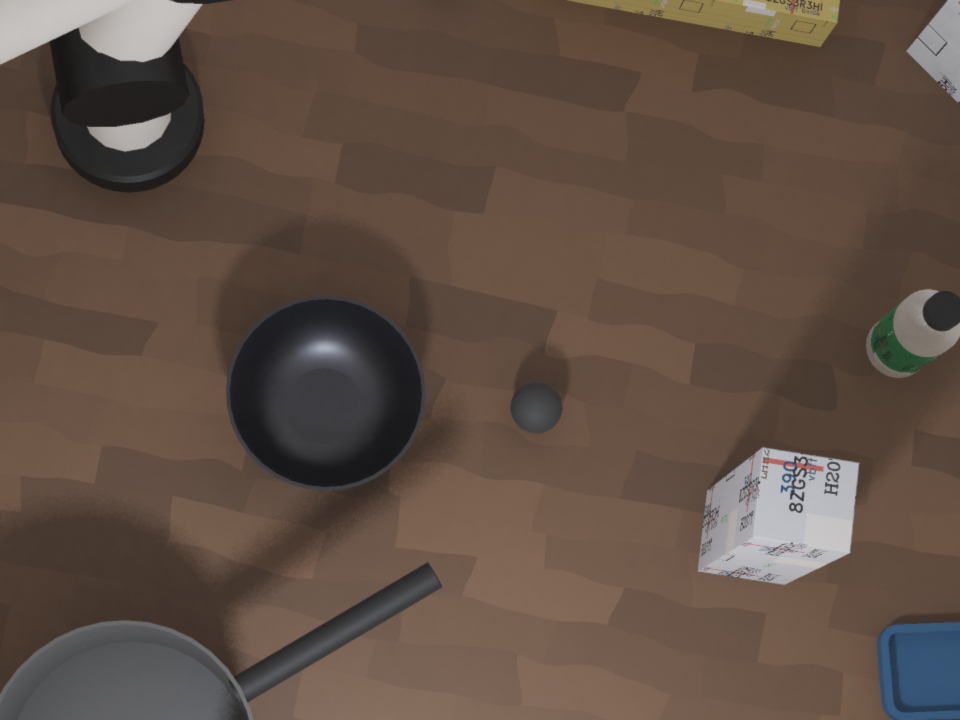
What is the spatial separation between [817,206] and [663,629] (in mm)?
390

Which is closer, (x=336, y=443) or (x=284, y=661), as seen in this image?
(x=284, y=661)

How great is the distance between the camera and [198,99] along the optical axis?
1.760m

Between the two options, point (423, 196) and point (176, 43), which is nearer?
point (176, 43)

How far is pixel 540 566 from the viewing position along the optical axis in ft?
5.702

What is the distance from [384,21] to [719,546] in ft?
1.759

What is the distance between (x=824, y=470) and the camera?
1.569 m

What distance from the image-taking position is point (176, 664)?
5.536 feet

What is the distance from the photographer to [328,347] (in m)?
1.750

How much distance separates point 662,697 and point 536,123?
0.495 metres

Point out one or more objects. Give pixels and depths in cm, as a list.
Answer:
- box [779,516]: 155.8 cm
- ball [536,407]: 172.3 cm

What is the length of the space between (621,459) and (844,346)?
0.217 metres

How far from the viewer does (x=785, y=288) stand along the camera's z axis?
1811mm

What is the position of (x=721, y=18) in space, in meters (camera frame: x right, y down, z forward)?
(0.208, -0.294, 1.835)

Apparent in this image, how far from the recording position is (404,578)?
5.206 feet

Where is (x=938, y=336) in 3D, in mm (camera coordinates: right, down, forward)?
(365, -19, 1697)

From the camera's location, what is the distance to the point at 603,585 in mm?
1740

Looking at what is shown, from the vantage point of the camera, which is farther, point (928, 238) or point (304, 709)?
point (928, 238)
